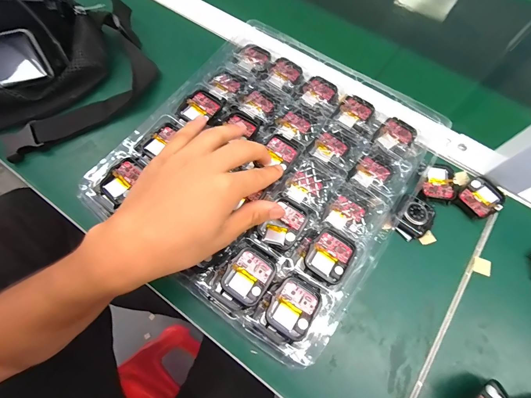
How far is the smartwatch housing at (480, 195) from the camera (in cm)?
29.8
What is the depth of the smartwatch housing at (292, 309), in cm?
23.3
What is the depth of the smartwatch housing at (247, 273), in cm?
24.4
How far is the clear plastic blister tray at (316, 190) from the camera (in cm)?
29.2
